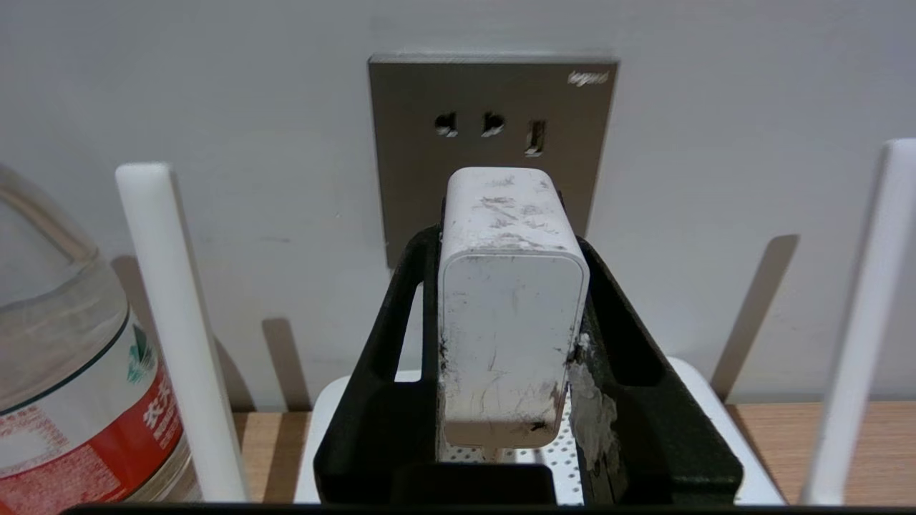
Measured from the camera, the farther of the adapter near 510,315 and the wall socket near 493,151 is the wall socket.
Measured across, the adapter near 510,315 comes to 1.2 inches.
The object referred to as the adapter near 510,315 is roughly 2.7 inches long.
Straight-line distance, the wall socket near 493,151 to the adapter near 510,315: 4.1 inches.
